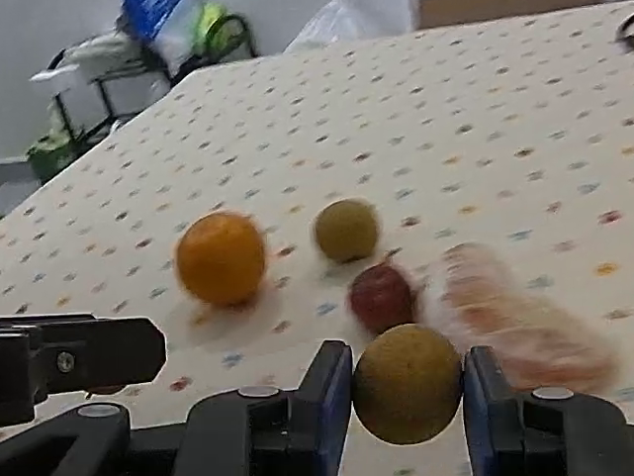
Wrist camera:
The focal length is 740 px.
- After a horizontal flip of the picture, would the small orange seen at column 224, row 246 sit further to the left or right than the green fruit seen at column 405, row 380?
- right
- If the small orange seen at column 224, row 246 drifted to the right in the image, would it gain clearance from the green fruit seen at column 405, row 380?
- no
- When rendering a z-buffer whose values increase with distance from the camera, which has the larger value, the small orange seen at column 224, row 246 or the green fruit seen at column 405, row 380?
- the small orange
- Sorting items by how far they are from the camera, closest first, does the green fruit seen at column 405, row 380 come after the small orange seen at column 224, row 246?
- no
